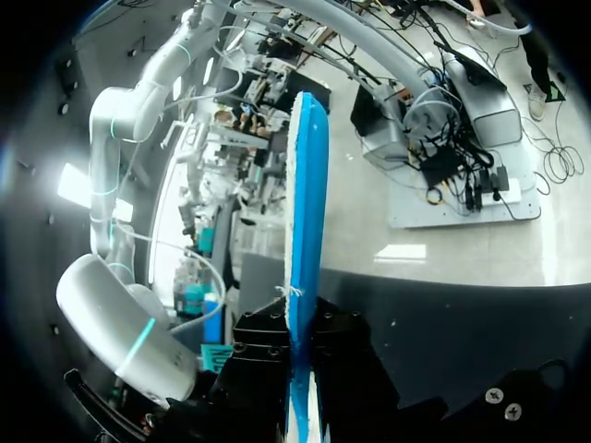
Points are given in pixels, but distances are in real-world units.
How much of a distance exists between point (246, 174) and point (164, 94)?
3233 mm

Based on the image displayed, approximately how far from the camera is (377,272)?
40.36 inches

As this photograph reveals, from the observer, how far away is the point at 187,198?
1283mm

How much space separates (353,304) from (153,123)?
0.532 meters

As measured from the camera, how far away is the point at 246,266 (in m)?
0.709

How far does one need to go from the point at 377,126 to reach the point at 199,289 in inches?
82.37

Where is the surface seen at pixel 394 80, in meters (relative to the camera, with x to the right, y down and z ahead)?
(0.716, -1.119, 1.052)

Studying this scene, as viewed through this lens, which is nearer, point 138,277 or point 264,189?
point 264,189

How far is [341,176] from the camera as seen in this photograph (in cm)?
147.9

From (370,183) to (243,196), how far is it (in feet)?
9.102

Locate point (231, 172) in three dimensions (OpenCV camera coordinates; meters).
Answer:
(-1.396, -1.099, 3.637)

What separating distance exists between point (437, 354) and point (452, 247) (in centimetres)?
75.8

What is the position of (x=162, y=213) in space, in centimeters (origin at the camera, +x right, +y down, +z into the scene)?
(-366.2, -35.2, 419.9)

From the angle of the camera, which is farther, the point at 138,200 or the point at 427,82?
the point at 138,200

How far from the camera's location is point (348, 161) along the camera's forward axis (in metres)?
1.431

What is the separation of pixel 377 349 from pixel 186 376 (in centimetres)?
21.7

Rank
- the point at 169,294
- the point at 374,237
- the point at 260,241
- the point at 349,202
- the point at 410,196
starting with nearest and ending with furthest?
the point at 410,196 → the point at 374,237 → the point at 349,202 → the point at 260,241 → the point at 169,294

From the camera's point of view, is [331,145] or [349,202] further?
[331,145]

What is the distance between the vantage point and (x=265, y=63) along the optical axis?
3.218m

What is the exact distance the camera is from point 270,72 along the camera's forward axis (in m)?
3.456

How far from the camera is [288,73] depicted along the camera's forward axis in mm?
1589

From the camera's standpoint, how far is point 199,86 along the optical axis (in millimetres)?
4188

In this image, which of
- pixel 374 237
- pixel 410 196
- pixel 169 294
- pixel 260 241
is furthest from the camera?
pixel 169 294
